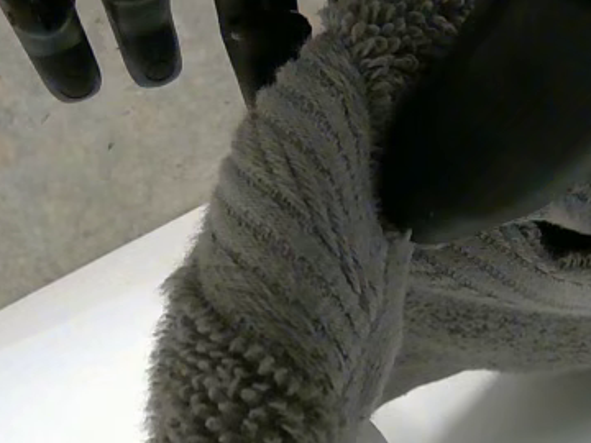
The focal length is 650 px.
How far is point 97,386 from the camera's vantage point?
43.2cm

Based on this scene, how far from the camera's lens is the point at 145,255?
2.154 feet

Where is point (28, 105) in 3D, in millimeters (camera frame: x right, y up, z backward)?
(-262, 113, -665)

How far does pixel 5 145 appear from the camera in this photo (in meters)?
0.668

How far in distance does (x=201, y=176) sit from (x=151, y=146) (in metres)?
0.061

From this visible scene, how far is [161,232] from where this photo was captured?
0.705 meters

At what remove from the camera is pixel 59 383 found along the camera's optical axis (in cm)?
46.2

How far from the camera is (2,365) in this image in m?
0.541

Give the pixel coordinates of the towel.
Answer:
(276, 356)

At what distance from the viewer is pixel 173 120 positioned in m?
0.705

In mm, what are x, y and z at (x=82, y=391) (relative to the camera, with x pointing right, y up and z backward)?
(-141, -114, -434)

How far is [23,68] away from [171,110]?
0.144 m

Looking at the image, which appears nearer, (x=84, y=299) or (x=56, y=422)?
(x=56, y=422)

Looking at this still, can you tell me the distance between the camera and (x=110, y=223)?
0.712m

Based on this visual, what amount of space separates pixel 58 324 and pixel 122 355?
0.467 ft

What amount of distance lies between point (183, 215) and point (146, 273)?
0.447ft
